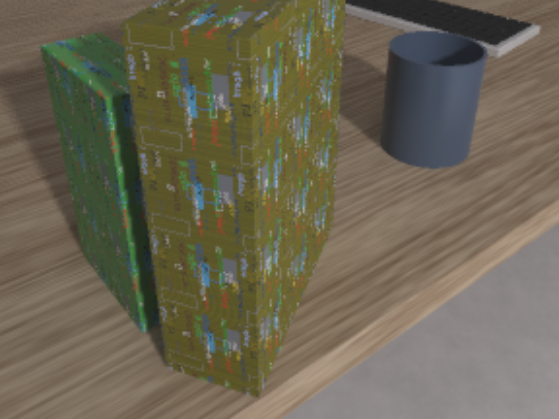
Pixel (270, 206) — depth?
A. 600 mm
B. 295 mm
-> B. 295 mm
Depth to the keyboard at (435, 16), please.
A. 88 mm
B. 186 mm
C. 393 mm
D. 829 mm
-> D. 829 mm
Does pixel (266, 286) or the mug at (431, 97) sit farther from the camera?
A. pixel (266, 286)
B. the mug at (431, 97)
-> B. the mug at (431, 97)
